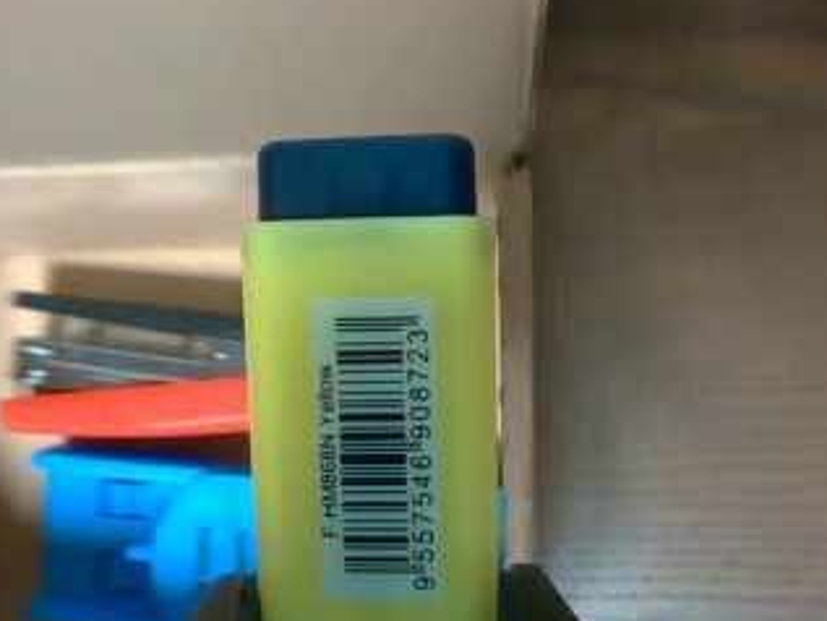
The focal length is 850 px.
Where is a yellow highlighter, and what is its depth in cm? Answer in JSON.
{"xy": [369, 246], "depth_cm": 7.3}
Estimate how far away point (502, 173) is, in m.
0.156
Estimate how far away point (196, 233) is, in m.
0.237
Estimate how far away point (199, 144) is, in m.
0.167
